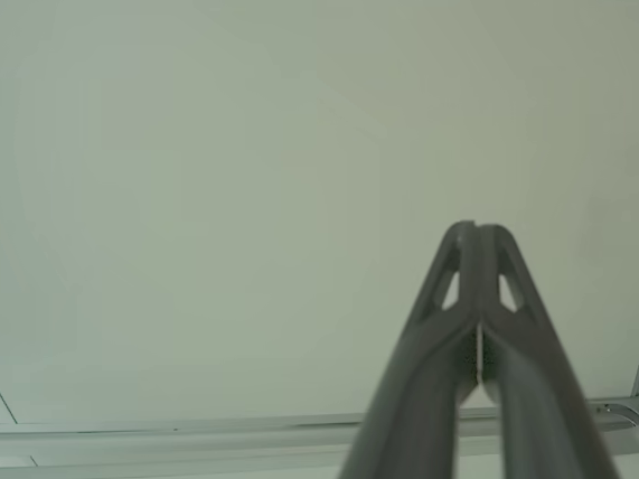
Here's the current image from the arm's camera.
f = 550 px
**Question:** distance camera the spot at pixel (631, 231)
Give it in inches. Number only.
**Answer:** 30.9

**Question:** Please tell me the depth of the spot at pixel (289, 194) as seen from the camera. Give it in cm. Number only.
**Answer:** 84.7

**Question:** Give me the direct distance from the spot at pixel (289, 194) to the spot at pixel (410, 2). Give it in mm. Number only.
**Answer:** 331

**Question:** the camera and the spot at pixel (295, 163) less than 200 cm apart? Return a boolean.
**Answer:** true

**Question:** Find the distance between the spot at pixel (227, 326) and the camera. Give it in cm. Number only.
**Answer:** 101.2

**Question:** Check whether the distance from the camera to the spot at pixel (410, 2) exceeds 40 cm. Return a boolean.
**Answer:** true

